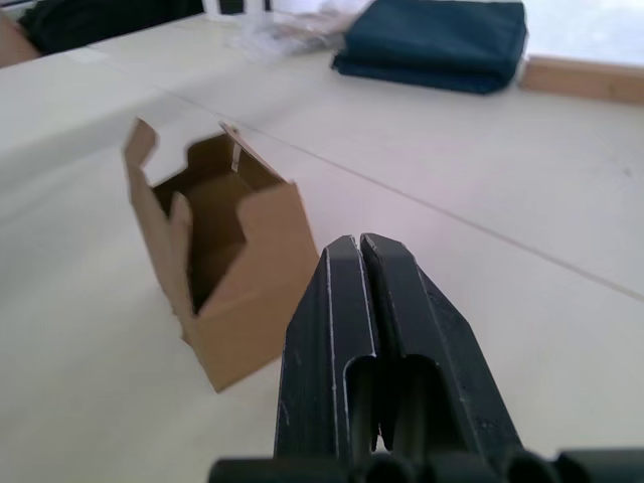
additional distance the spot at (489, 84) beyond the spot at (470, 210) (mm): 156
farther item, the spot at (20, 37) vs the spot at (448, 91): spot at (20, 37)
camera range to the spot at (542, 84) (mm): 460
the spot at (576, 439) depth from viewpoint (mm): 178
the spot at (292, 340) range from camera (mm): 67
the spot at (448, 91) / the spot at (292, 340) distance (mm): 496
